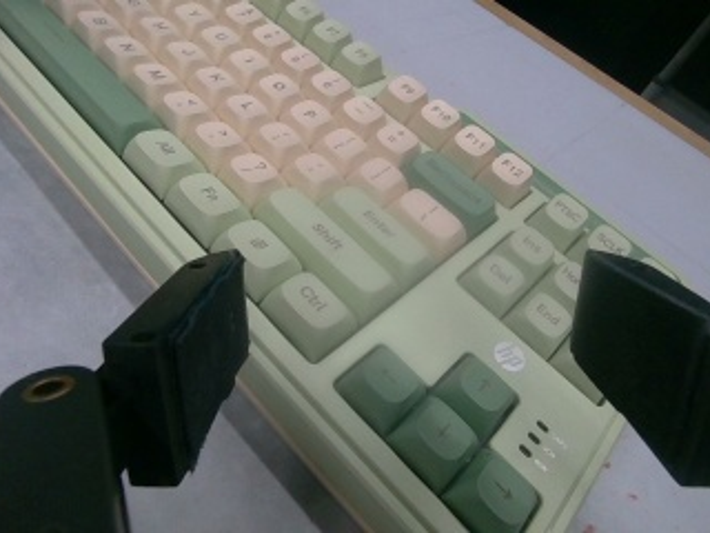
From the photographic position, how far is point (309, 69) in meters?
0.200

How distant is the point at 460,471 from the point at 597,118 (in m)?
0.307

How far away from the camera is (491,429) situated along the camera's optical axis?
0.128 metres

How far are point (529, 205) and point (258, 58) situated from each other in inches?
4.90

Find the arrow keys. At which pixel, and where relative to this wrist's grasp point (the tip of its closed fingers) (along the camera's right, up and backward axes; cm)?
[440,427], offset (0.8, -3.3, -0.7)

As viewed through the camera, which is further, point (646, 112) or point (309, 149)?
point (646, 112)

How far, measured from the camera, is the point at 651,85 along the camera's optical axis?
4.658ft

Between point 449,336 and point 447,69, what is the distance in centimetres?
23.3

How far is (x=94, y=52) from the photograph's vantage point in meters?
0.182

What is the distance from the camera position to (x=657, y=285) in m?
0.077

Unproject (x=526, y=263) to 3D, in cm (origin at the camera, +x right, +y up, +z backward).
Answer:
(5.8, 0.1, -16.1)

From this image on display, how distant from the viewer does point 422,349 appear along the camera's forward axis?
0.458ft

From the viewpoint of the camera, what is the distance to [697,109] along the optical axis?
137.4 cm

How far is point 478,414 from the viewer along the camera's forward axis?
126mm

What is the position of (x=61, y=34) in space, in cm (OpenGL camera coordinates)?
(-10.7, 8.4, -17.8)

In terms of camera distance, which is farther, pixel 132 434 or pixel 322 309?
pixel 322 309

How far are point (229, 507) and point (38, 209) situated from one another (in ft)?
0.374

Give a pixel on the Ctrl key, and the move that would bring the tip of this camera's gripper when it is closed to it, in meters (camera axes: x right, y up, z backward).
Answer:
(309, 300), offset (-0.025, -0.003, -0.021)
